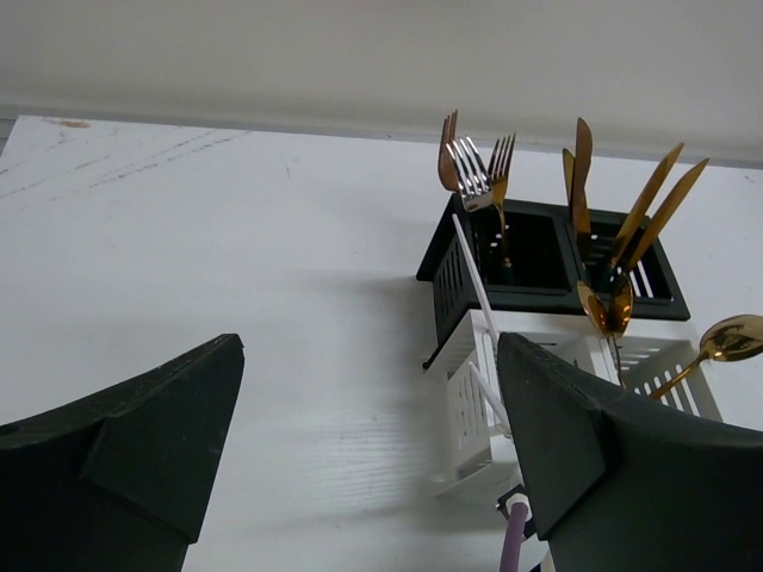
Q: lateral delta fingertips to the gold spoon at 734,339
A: right 25.1 cm
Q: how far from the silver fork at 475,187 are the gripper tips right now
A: approx. 24.5 cm
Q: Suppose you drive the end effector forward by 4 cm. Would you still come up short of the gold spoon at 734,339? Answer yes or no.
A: yes
